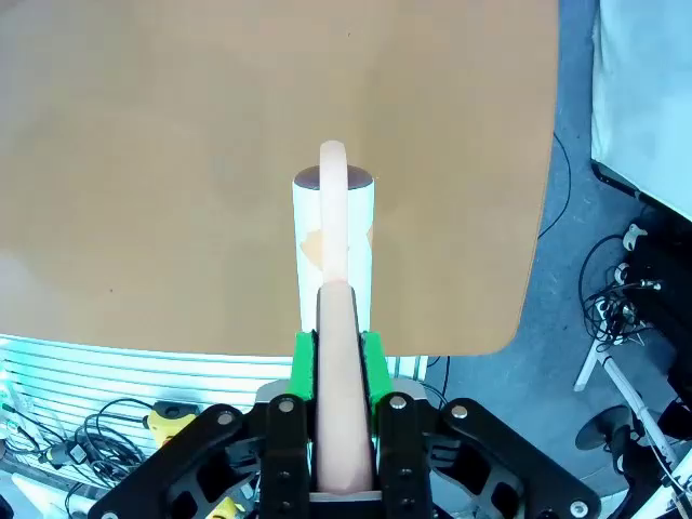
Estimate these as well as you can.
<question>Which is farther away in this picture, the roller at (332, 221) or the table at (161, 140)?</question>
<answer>table</answer>
